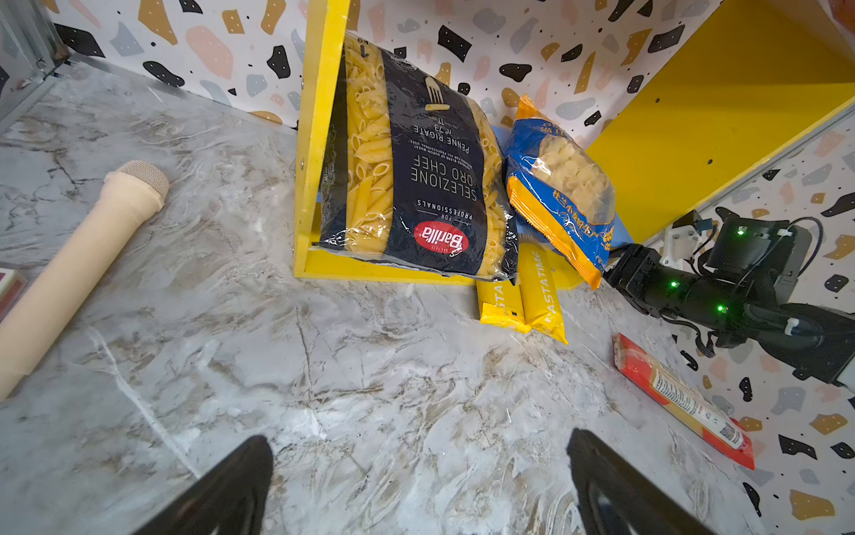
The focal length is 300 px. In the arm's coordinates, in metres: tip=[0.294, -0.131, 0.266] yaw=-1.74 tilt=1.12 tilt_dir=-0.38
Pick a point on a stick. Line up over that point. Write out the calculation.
Stick: pixel (78, 273)
Spot straight below the gripper: (312, 491)
Gap right in the picture: about -0.237 m
Gap up in the picture: about 0.152 m
Picture right, in the arm's axes = (cos(yaw), sin(yaw)) = (cos(-1.74), sin(-1.74)) = (-0.168, -0.986)
Picture up, in the arm's axes = (-sin(yaw), cos(yaw)) = (0.986, -0.168)
Move = gap right * picture right + gap up * picture up = -0.237 * (-0.168, -0.986) + 0.152 * (0.986, -0.168) = (0.190, 0.208) m
New position = tip + move = (0.294, -0.131) + (0.190, 0.208) = (0.484, 0.077) m
Distance to move = sqrt(0.190^2 + 0.208^2) = 0.282 m
Lined up before moving (within 0.02 m)? 0.282 >= 0.02, so no
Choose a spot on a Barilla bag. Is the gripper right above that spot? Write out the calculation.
Barilla bag: pixel (417, 176)
Spot straight below the gripper: (312, 491)
Gap right in the picture: about 0.023 m
Gap up in the picture: about 0.209 m
Picture right, in the arm's axes = (cos(yaw), sin(yaw)) = (cos(-1.74), sin(-1.74)) = (-0.168, -0.986)
Picture up, in the arm's axes = (-sin(yaw), cos(yaw)) = (0.986, -0.168)
Move = gap right * picture right + gap up * picture up = 0.023 * (-0.168, -0.986) + 0.209 * (0.986, -0.168) = (0.202, -0.058) m
New position = tip + move = (0.294, -0.131) + (0.202, -0.058) = (0.496, -0.189) m
Distance to move = sqrt(0.202^2 + (-0.058)^2) = 0.210 m
Lined up (within 0.02 m)? 0.210 >= 0.02, so no
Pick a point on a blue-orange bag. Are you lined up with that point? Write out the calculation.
Blue-orange bag: pixel (560, 185)
Spot straight below the gripper: (312, 491)
Gap right in the picture: about 0.188 m
Gap up in the picture: about 0.258 m
Picture right, in the arm's axes = (cos(yaw), sin(yaw)) = (cos(-1.74), sin(-1.74)) = (-0.168, -0.986)
Picture up, in the arm's axes = (-sin(yaw), cos(yaw)) = (0.986, -0.168)
Move = gap right * picture right + gap up * picture up = 0.188 * (-0.168, -0.986) + 0.258 * (0.986, -0.168) = (0.223, -0.229) m
New position = tip + move = (0.294, -0.131) + (0.223, -0.229) = (0.517, -0.360) m
Distance to move = sqrt(0.223^2 + (-0.229)^2) = 0.320 m
Lined up (within 0.02 m)? 0.320 >= 0.02, so no
